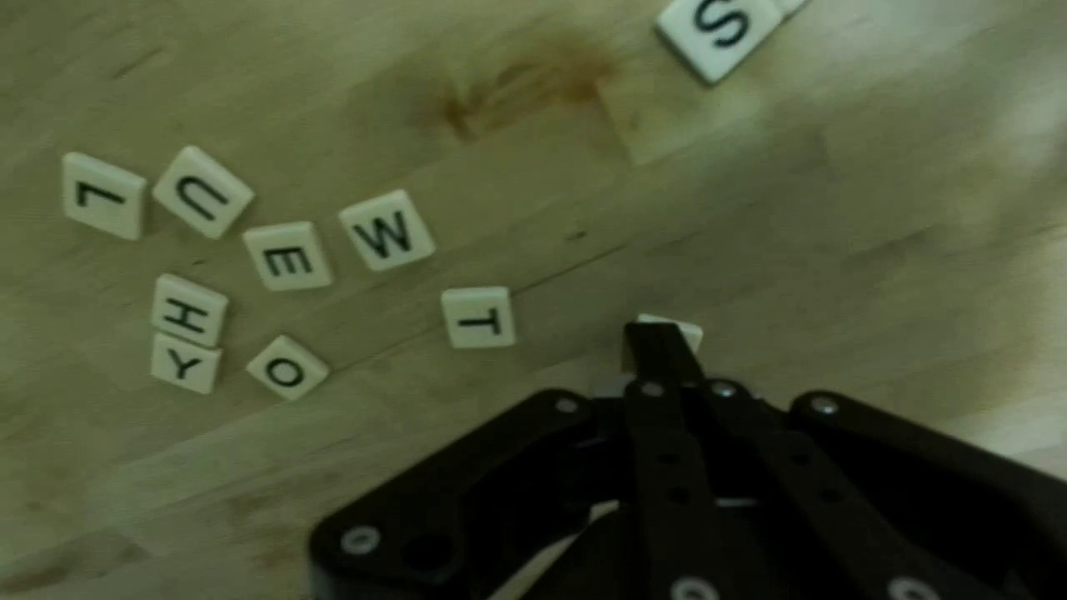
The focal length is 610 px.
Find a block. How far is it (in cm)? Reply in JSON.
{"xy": [102, 188], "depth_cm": 15.6}
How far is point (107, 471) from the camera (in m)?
0.226
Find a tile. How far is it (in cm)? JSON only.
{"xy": [383, 223], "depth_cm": 15.6}
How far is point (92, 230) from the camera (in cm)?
16.8
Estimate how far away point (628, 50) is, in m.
0.134
